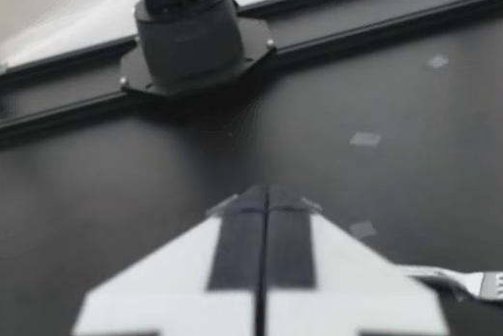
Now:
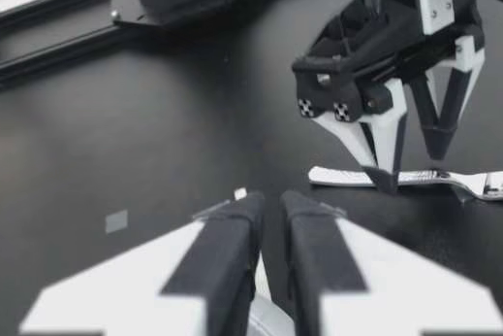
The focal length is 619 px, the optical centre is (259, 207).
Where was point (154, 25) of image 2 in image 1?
[161, 95]
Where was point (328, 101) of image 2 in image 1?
moved
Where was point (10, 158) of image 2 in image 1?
[10, 219]
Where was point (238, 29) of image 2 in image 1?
[243, 104]
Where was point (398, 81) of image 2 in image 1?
moved
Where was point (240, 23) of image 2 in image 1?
[246, 98]
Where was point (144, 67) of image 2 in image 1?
[149, 135]
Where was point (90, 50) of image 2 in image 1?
[96, 113]
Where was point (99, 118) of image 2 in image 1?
[102, 185]
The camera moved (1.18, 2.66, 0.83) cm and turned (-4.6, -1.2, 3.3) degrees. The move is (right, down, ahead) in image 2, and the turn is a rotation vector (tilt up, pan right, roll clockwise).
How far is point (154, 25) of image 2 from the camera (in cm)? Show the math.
Same point in image 1: (161, 95)
Lens distortion: small
Corrected for the turn = (161, 95) rotated by (4.6, 1.2, -3.3) degrees = (165, 49)
Parallax in y = 49 - 25 = 24 px
Pixels from centre = 49 - 207 = -158 px
Depth = (focal length · move down - pixels from centre · move ahead) / parallax = (619 · 2.66 - (-158) · 0.83) / 24 = (1646.54 - (-131.14)) / 24 = 1777.68 / 24 = 74.1 cm
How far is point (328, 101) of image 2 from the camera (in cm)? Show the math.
Same point in image 1: it moved, so can't triangulate
Estimated depth ≈ 36.3 cm
